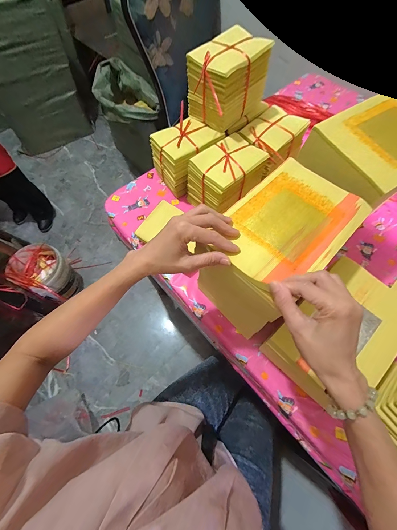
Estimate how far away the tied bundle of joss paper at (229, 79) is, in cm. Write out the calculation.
Edge pixels: (229, 28), (229, 134)
Actual size ≈ 25.4 cm
Size in pixels = 134 − 28 = 106 px
Focal length ≈ 230 px
Distance = focal length × actual size / size in pixels = 230 × 25.4 / 106 = 55.1 cm
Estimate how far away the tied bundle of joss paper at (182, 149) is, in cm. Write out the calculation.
Edge pixels: (224, 133), (176, 197)
Actual size ≈ 22.0 cm
Size in pixels = √((224 − 176)² + (197 − 133)²) = 80 px
Distance = focal length × actual size / size in pixels = 230 × 22.0 / 80 = 63.2 cm
